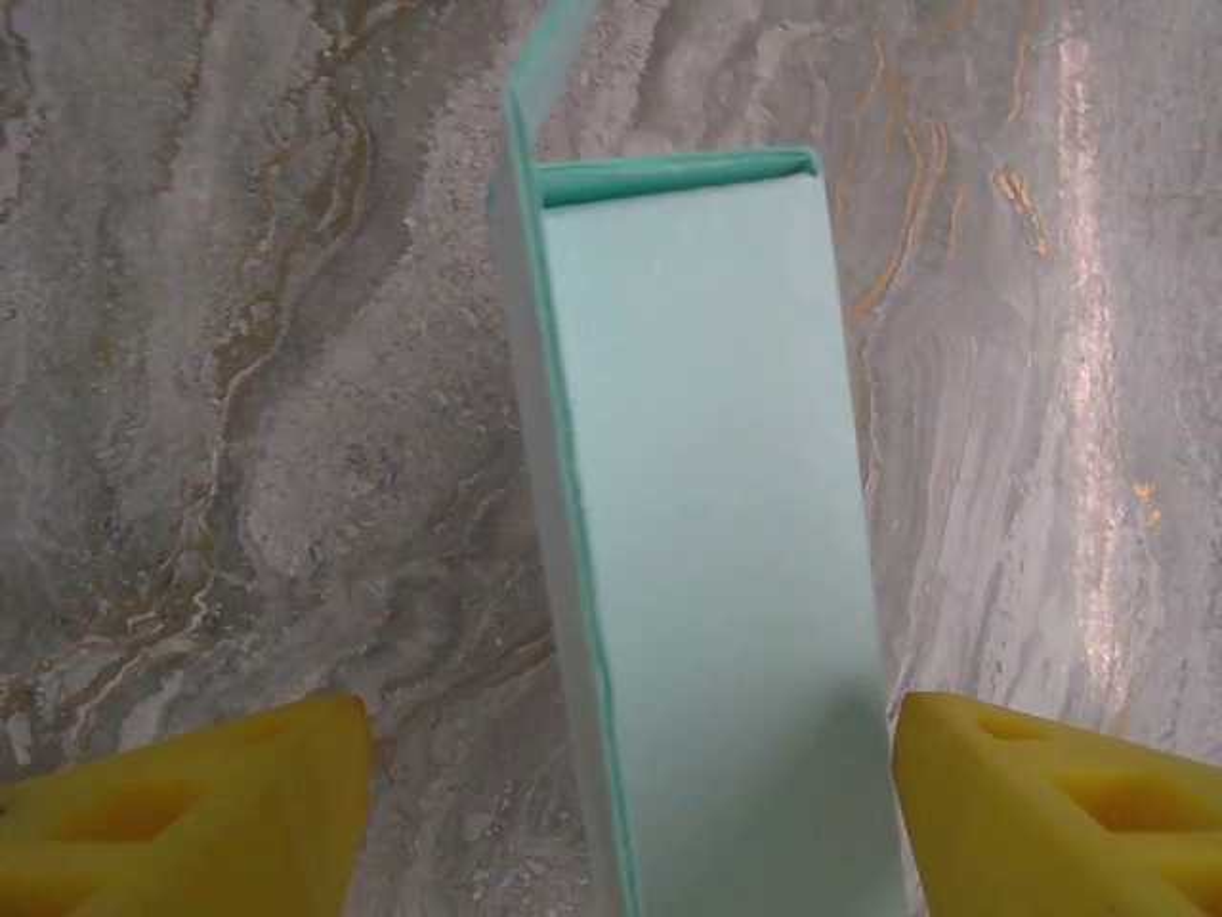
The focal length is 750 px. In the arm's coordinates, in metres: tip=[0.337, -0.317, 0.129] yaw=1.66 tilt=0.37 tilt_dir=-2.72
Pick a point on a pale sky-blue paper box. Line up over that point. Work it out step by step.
Pale sky-blue paper box: at (705, 533)
Going straight down, the gripper lands at: (630, 741)
Offset right in the picture ≈ 0.009 m
Offset up in the picture ≈ 0.025 m
Picture right, in the arm's axes = (cos(yaw), sin(yaw)) = (cos(1.66), sin(1.66)) = (-0.089, 0.996)
Picture up, in the arm's axes = (-sin(yaw), cos(yaw)) = (-0.996, -0.089)
Move = offset right × picture right + offset up × picture up = 0.009 × (-0.089, 0.996) + 0.025 × (-0.996, -0.089) = (-0.026, 0.007) m
New position = tip + move = (0.337, -0.317) + (-0.026, 0.007) = (0.311, -0.310) m
Distance to move = √((-0.026)² + 0.007²) = 0.027 m
Lined up to begin with (within 0.02 m)? 0.027 ≥ 0.02, so no
